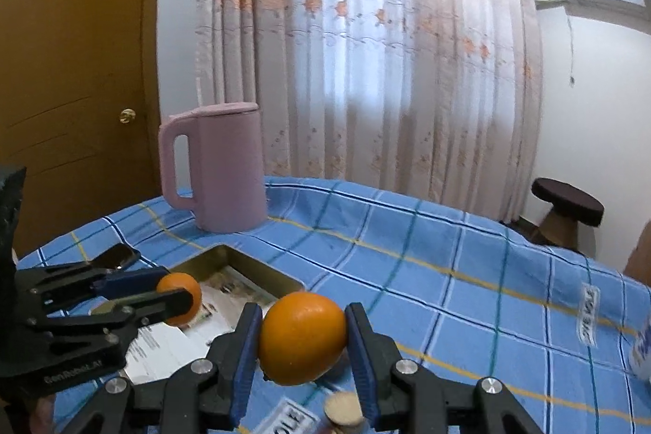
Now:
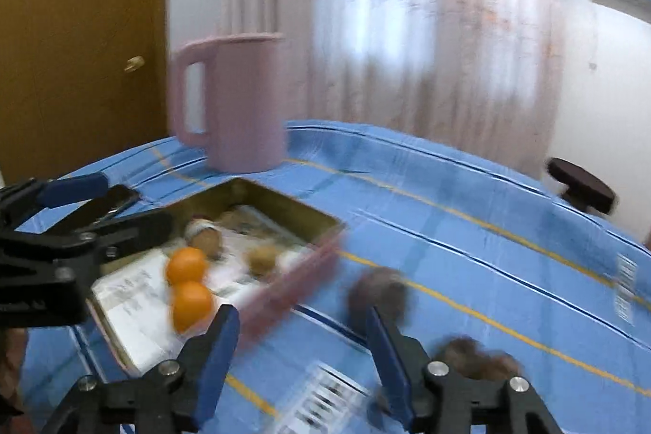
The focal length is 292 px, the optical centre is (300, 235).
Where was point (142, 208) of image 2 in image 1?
[143, 266]
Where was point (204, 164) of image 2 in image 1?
[193, 224]
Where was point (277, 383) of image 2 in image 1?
[251, 412]
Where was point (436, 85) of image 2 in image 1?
[416, 120]
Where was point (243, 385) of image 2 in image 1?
hidden
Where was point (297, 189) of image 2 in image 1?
[274, 248]
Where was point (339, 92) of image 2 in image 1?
[321, 137]
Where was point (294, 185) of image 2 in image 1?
[272, 244]
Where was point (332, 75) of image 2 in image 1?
[314, 121]
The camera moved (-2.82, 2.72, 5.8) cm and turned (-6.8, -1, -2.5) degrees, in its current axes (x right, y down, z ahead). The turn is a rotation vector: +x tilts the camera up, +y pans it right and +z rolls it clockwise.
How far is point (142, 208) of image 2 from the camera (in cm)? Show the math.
In image 1: (143, 266)
Lens distortion: too large to triangulate
Depth by eye ~ 34.1 cm
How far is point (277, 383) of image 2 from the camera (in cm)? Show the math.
In image 1: (251, 412)
Lens distortion: too large to triangulate
Depth by eye ~ 16.9 cm
